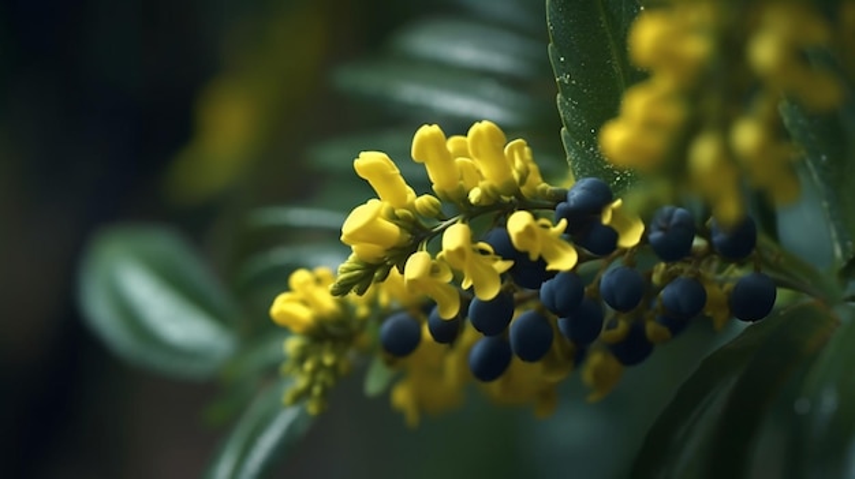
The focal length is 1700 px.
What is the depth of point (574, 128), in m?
0.289
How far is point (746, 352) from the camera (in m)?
0.304
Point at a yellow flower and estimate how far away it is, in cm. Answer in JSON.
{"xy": [492, 157], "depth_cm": 28.0}
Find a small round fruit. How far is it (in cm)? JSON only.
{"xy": [671, 232], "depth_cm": 27.6}
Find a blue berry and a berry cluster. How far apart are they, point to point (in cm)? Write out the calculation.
Blue berry: pixel (583, 204), depth ≈ 27.7 cm
Berry cluster: pixel (598, 291), depth ≈ 29.5 cm
Gap across the image ≈ 1.5 cm
Depth gap = 29.5 - 27.7 = 1.8 cm
Straight-line distance = √(gap across the image² + depth gap²) = √(1.5² + 1.8²) = 2.3 cm
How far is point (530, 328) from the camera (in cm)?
29.1
